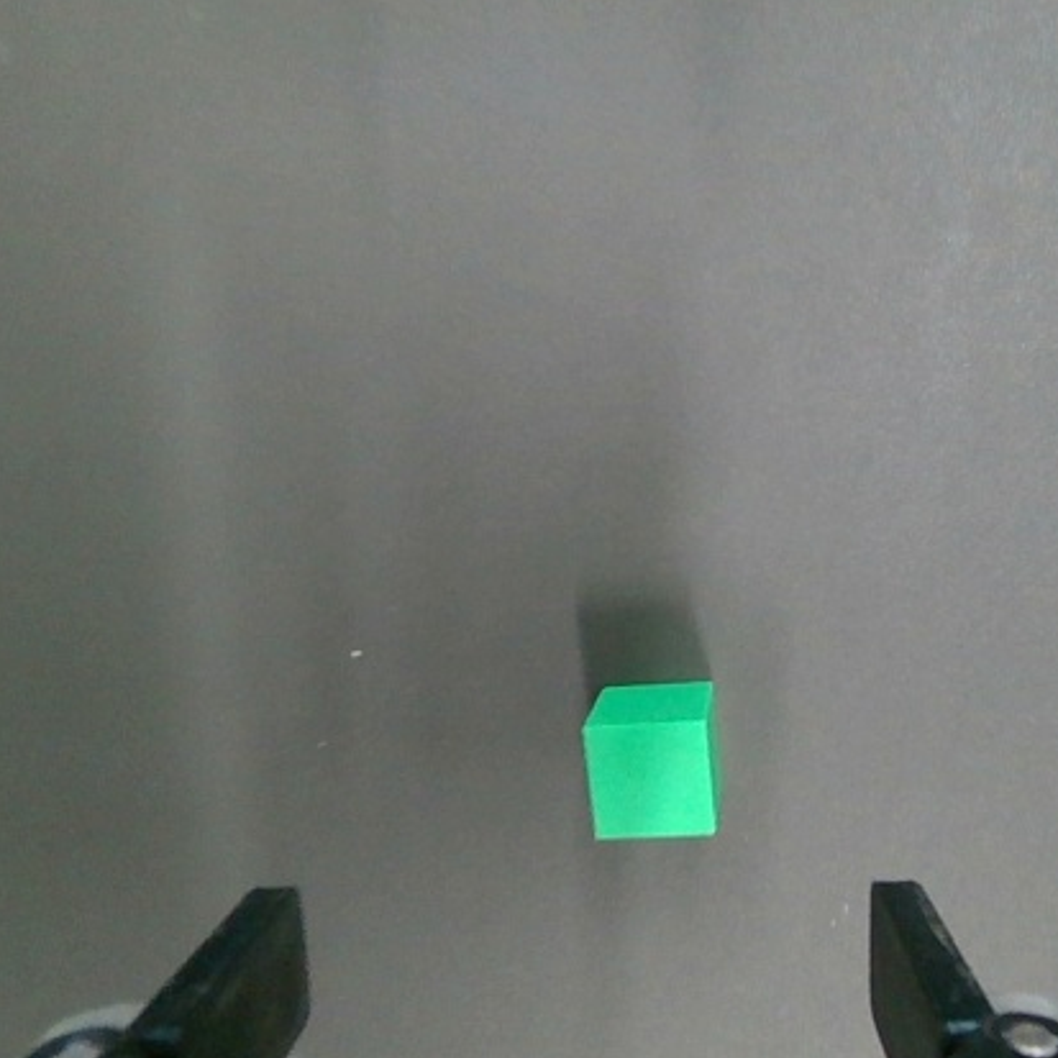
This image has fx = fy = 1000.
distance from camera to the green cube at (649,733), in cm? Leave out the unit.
27.9
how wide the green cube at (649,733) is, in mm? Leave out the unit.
37
